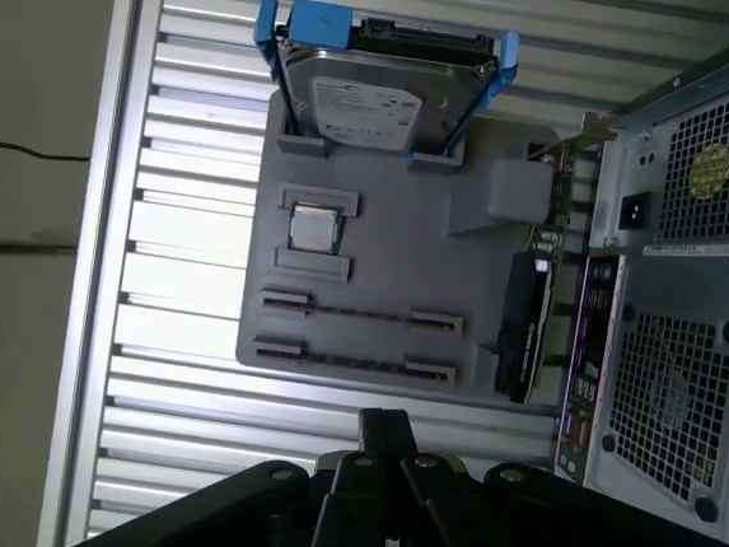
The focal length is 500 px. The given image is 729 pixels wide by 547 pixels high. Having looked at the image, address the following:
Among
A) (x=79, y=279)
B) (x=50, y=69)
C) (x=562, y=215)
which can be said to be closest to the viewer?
(x=562, y=215)

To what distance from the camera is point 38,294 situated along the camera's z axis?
112.9 centimetres

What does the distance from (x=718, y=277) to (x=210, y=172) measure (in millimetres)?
321

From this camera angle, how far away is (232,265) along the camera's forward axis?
374 millimetres

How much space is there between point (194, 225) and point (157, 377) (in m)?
0.12

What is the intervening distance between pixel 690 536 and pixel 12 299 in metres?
1.36

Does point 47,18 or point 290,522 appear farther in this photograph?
point 47,18

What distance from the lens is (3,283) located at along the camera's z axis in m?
1.13

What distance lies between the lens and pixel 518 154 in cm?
34.6

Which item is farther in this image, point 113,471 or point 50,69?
point 50,69

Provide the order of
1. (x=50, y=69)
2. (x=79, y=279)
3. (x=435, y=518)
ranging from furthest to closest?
(x=50, y=69), (x=79, y=279), (x=435, y=518)

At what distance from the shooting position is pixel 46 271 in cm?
112.8

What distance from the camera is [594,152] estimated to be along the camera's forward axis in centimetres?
38.3

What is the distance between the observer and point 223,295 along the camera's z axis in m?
0.37

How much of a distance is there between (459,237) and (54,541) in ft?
1.25

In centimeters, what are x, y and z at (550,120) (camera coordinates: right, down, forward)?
(14.0, -11.6, 38.3)

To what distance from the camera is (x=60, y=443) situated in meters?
0.37

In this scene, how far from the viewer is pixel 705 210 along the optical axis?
11.16 inches

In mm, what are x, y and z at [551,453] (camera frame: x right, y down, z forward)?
(143, 138, 390)

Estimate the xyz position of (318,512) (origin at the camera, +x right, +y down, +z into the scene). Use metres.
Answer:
(-0.010, 0.051, 0.107)

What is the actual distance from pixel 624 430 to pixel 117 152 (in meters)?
0.40

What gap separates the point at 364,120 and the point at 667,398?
0.746ft

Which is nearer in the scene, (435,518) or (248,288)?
(435,518)
